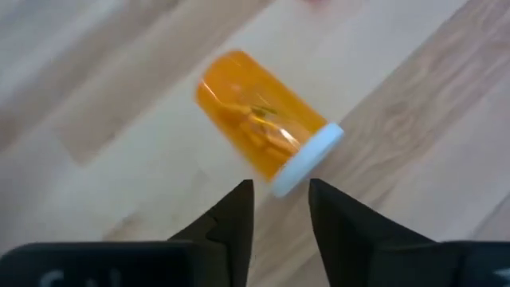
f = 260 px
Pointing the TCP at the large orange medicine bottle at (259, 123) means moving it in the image up.
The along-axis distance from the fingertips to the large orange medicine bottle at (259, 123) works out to 1.3 cm.
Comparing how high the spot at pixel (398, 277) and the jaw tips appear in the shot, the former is lower.
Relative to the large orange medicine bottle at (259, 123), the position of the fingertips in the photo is lower.
